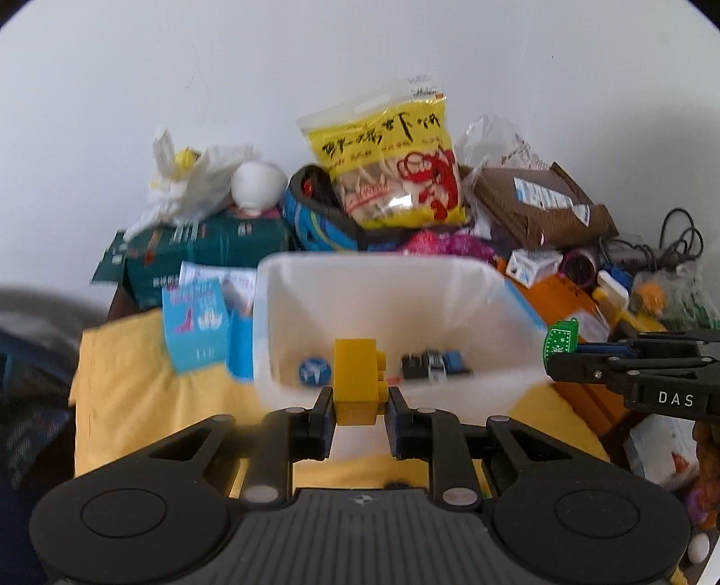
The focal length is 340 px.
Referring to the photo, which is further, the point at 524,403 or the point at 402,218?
the point at 402,218

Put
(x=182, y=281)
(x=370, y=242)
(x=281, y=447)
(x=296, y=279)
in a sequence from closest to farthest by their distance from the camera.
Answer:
(x=281, y=447)
(x=296, y=279)
(x=182, y=281)
(x=370, y=242)

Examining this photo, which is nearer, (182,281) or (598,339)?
(598,339)

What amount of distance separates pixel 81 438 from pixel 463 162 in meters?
0.725

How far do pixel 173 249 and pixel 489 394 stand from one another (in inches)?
18.01

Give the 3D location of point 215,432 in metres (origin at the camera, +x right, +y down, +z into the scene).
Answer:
(-0.040, 0.032, 0.085)

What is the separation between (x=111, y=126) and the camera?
0.415 metres

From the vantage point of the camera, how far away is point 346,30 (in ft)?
1.443

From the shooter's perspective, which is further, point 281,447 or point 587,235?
point 587,235

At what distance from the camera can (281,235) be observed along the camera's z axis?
501 millimetres

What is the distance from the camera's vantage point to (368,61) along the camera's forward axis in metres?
0.493

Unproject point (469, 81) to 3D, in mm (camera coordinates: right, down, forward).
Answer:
(242, -512, 561)

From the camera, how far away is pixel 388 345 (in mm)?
447

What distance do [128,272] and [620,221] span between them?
954 mm

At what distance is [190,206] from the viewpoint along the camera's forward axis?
1.565 ft

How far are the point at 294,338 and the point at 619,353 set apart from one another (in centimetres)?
33.9

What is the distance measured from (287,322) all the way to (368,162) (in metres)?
0.336

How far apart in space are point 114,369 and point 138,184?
15.75 inches

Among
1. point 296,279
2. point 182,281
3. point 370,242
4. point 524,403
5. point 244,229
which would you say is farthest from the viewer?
point 370,242

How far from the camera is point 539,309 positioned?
1.503ft

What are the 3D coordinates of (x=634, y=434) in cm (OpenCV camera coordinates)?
(39.5, 16.6, 33.4)

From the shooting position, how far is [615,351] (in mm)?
179

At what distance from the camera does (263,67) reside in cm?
45.4
